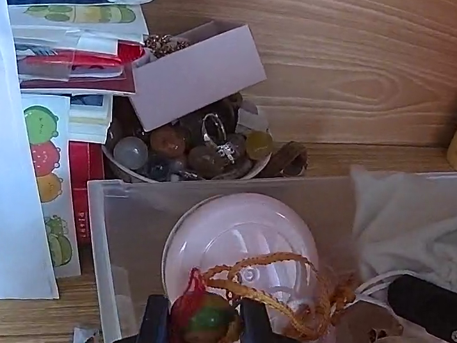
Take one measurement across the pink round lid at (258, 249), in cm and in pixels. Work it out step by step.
Physical span: about 6.0 cm
Edge pixels: (164, 245), (317, 253)
Span in the image = sqrt((317 - 164)^2 + (253 - 245)^2) = 153 px
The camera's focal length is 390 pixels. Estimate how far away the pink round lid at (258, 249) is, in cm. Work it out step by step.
Depth = focal length * physical span / span in the image = 390 * 6.0 / 153 = 15.3 cm
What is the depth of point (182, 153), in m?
0.207
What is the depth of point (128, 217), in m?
0.168
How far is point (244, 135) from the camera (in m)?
0.234
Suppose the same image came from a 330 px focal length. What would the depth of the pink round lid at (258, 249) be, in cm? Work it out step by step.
Depth = focal length * physical span / span in the image = 330 * 6.0 / 153 = 12.9 cm
